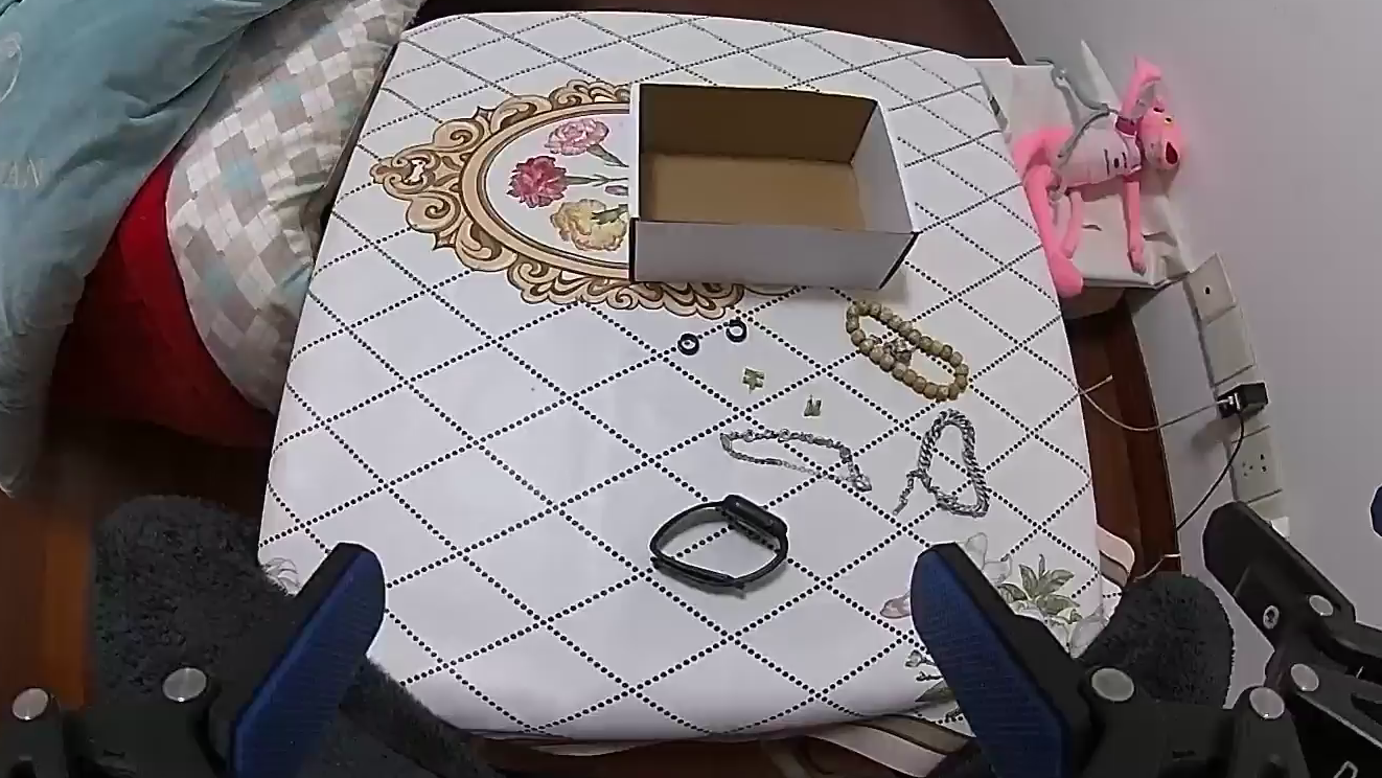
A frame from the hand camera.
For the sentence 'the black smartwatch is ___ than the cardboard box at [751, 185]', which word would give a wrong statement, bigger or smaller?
bigger
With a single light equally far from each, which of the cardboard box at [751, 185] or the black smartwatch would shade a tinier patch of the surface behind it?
the black smartwatch
